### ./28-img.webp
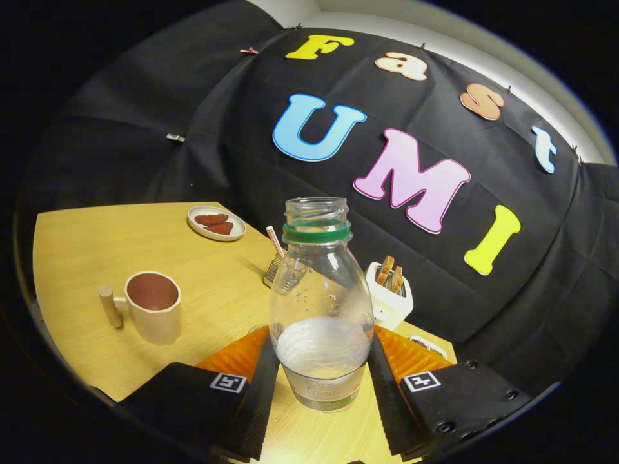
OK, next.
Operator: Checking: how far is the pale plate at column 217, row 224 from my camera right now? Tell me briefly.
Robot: Approximately 67.5 cm.
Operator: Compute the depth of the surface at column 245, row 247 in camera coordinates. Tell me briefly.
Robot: Around 67.5 cm.
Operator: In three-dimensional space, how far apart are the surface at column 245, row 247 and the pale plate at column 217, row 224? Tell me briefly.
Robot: approx 13.4 cm
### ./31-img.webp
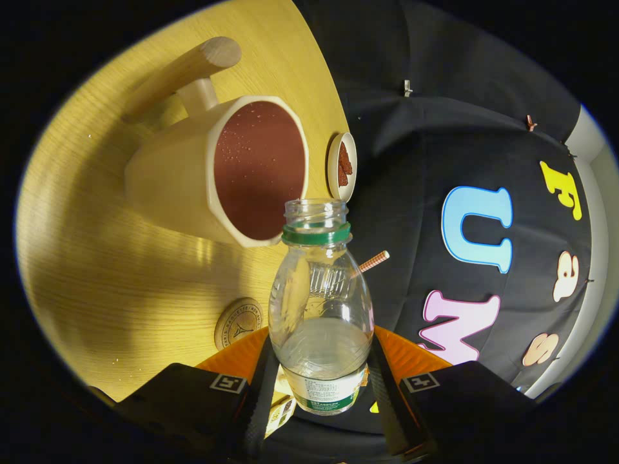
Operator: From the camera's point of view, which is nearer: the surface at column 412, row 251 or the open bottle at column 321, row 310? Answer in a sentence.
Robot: The open bottle at column 321, row 310 is nearer.
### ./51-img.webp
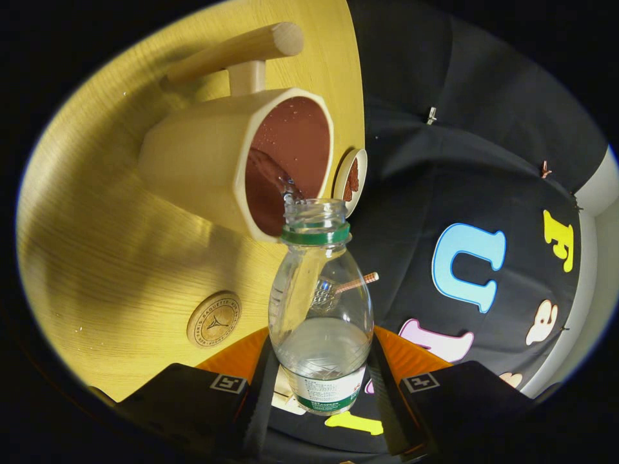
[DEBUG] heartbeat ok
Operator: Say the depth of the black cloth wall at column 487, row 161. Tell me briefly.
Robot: Depth: 64.5 cm.
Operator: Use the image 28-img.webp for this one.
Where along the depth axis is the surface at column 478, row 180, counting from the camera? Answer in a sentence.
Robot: Its depth is about 56.0 cm.
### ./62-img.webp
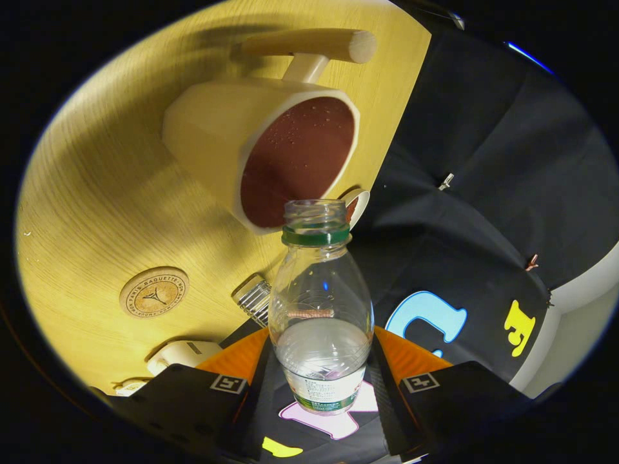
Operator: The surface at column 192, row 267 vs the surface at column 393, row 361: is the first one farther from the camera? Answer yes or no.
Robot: yes
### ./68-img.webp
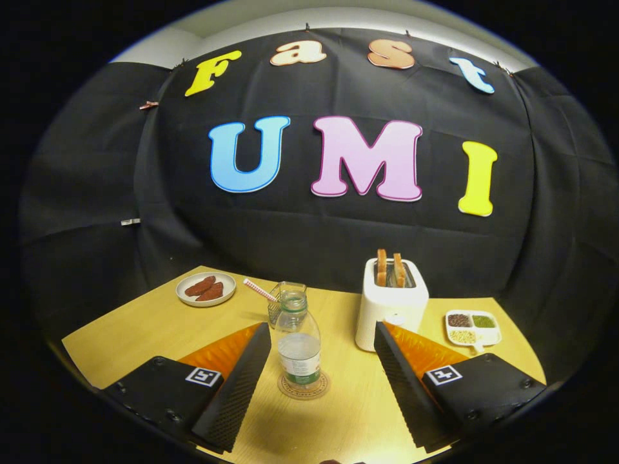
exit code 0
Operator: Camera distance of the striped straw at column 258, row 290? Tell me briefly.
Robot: Approximately 40.4 cm.
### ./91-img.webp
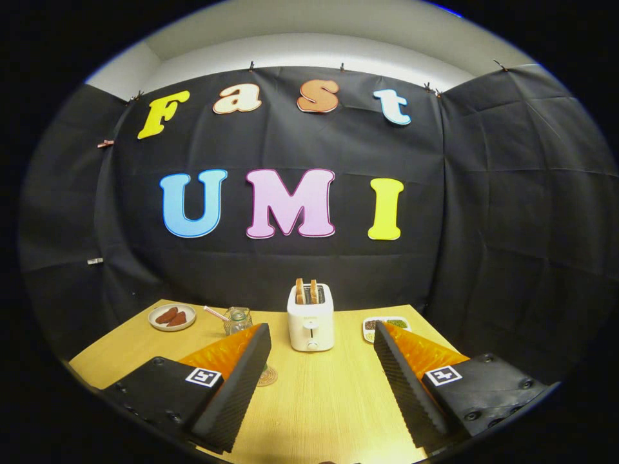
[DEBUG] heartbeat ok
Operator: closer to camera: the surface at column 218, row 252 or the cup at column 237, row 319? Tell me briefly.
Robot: Going with the cup at column 237, row 319.
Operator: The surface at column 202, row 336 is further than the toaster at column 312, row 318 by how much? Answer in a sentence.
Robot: It's 7.3 cm deeper.
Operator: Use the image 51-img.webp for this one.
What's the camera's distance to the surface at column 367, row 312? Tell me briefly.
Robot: Estimated at 9.9 cm.
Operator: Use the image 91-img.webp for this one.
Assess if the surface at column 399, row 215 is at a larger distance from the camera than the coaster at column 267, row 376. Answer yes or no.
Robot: yes
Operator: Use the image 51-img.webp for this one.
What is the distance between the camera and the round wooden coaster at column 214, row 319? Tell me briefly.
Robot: Close to 24.3 cm.
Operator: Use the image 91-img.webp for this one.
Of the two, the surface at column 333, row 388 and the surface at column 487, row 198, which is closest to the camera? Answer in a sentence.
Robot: The surface at column 333, row 388 is closer to the camera.
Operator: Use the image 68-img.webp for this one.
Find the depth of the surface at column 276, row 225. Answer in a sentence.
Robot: It's roughly 69.7 cm from the lens.
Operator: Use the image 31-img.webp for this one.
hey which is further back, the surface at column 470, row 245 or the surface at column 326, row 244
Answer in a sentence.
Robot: The surface at column 470, row 245 lies farther out.
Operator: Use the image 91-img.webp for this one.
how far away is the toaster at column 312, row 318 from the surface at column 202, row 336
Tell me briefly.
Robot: Straight line: 40.2 cm.
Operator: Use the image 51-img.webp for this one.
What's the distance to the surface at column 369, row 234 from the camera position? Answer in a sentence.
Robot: It's 66.5 cm away.
